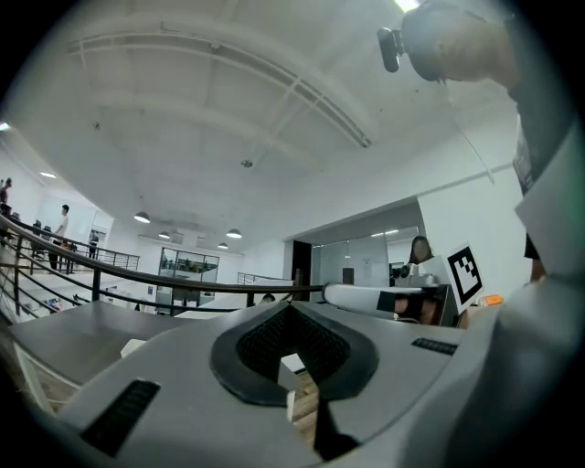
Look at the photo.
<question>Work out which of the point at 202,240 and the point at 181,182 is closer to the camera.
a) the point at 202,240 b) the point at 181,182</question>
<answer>b</answer>
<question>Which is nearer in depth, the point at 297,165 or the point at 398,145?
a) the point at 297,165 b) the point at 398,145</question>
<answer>b</answer>
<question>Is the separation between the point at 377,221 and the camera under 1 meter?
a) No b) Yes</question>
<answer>a</answer>
